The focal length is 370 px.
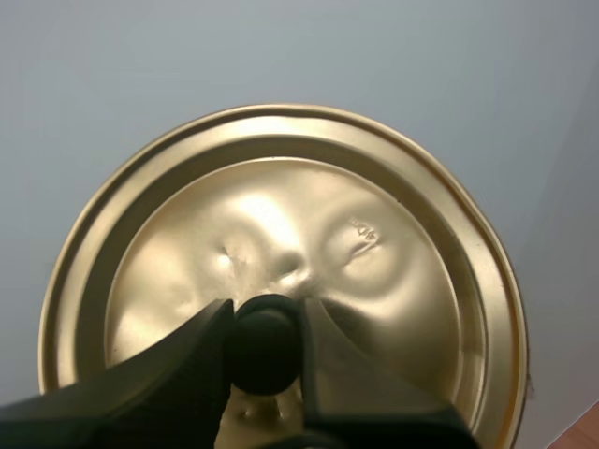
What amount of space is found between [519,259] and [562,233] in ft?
0.205

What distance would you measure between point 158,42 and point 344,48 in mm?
158

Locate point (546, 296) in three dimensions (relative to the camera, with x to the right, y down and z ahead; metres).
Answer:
(0.292, 0.094, 0.436)

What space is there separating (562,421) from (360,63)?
0.556m

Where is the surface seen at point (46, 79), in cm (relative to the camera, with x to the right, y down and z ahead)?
(-21.9, -11.9, 30.8)

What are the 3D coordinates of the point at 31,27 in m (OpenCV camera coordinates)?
(-0.231, -0.162, 0.307)

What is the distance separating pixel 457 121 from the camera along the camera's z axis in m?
0.341

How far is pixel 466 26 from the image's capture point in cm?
32.5

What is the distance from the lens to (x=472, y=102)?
1.121ft

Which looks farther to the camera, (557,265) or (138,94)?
(557,265)

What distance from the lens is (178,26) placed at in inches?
12.13

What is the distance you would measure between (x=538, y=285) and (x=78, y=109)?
515 mm

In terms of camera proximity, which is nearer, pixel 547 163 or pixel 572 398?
pixel 547 163

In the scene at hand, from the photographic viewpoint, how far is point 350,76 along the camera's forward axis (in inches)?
12.14

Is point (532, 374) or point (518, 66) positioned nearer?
point (518, 66)

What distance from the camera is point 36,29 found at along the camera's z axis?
0.307 metres

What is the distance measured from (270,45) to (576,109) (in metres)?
0.323

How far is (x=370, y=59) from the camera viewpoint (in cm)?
31.0

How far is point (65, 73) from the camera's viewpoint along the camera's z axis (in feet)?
1.009

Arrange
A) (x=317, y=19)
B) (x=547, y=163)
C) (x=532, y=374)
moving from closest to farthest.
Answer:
(x=317, y=19), (x=547, y=163), (x=532, y=374)

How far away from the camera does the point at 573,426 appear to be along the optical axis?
50.8 centimetres

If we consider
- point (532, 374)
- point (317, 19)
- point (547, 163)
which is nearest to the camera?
point (317, 19)

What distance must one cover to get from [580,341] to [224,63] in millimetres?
552
